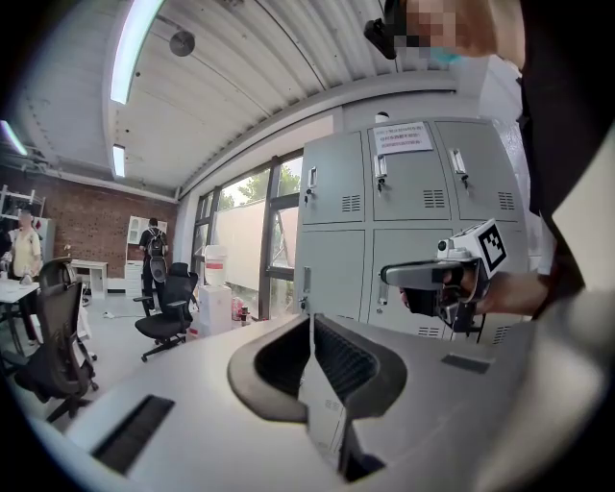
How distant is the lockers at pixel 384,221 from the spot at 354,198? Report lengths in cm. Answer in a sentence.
The spot at 354,198 and the lockers at pixel 384,221 are 14.5 centimeters apart.
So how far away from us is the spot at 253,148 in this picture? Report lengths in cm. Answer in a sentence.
The spot at 253,148 appears at a camera distance of 164.2 centimeters.
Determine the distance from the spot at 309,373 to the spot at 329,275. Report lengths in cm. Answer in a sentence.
Between the spot at 309,373 and the spot at 329,275, the distance is 48.0 centimeters.
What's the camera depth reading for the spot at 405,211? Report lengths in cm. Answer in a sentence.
The camera is separated from the spot at 405,211 by 43.4 centimeters.
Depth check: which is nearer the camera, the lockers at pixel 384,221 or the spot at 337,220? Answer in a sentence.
Checking the lockers at pixel 384,221 against the spot at 337,220, the one with less depth is the lockers at pixel 384,221.
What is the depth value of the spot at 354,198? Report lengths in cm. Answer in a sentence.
From the lens, the spot at 354,198 is about 52.8 centimeters away.
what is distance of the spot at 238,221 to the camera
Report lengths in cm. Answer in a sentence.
Seen from the camera, the spot at 238,221 lies at a depth of 213.2 centimeters.
